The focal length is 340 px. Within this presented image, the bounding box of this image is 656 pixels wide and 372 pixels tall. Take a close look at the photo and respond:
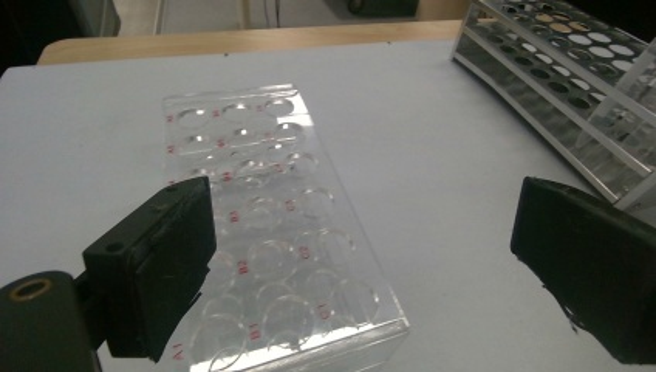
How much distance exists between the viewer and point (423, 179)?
26.4 cm

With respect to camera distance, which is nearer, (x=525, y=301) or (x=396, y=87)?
(x=525, y=301)

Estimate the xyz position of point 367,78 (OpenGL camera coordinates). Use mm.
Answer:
(44, 114, -359)

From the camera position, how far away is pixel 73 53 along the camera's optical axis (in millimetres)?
381

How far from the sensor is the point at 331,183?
160mm

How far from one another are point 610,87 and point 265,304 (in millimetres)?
286

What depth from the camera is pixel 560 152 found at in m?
0.29

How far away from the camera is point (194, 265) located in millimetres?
80

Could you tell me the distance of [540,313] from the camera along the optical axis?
19.7 centimetres

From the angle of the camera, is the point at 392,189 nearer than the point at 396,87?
Yes

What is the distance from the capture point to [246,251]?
13.1cm

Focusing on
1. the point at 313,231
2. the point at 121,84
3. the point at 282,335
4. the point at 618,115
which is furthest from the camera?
the point at 121,84

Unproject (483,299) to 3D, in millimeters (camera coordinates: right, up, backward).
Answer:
(94, -69, -200)

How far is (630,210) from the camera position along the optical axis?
254 mm

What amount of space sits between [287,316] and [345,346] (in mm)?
22

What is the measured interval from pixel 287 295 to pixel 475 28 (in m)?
0.36

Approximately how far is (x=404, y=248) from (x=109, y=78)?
312 mm

